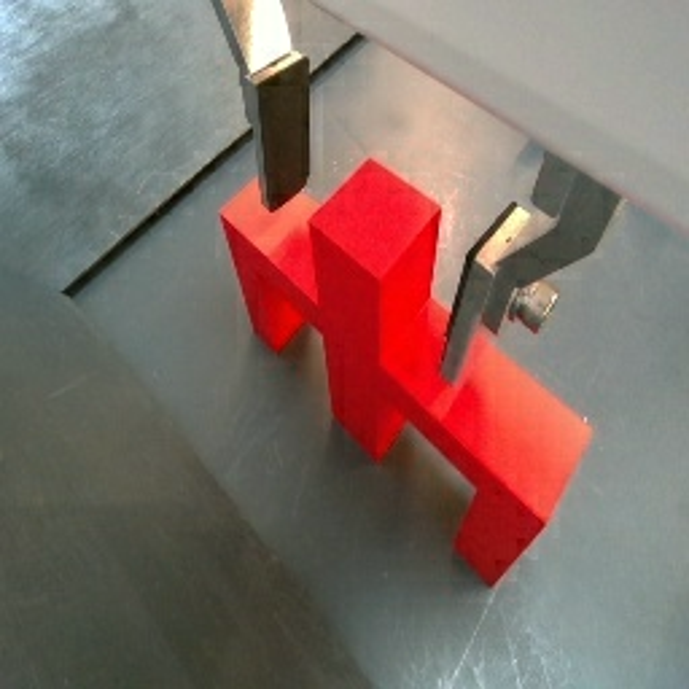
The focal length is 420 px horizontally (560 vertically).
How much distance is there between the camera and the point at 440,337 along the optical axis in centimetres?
15.1

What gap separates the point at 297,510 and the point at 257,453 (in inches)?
1.20

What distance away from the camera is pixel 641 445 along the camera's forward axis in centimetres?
19.8

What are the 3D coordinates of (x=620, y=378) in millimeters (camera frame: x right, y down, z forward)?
(145, 12, 213)

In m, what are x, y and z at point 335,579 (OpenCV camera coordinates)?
(-0.001, 0.075, 0.181)

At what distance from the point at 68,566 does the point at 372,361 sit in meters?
0.109

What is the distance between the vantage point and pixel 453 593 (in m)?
0.176

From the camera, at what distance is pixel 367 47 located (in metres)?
0.366

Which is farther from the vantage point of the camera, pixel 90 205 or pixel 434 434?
pixel 90 205

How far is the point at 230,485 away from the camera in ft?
0.665

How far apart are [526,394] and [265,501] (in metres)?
0.121

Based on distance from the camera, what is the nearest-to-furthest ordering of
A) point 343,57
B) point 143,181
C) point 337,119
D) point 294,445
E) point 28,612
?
point 28,612 < point 294,445 < point 143,181 < point 337,119 < point 343,57

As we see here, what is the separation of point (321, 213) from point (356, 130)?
20.4 cm

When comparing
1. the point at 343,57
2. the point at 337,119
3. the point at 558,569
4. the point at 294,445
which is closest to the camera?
the point at 558,569

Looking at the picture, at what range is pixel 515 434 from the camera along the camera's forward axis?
133 millimetres

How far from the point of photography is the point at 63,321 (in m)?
0.228

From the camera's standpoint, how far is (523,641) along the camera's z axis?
0.167m

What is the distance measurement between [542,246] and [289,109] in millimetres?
80

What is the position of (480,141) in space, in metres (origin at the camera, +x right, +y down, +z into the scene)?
(0.103, -0.111, 0.301)

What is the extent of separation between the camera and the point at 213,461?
8.22 inches

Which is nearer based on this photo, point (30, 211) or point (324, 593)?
point (324, 593)

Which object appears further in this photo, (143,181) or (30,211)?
(143,181)

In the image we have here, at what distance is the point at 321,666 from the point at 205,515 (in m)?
0.065
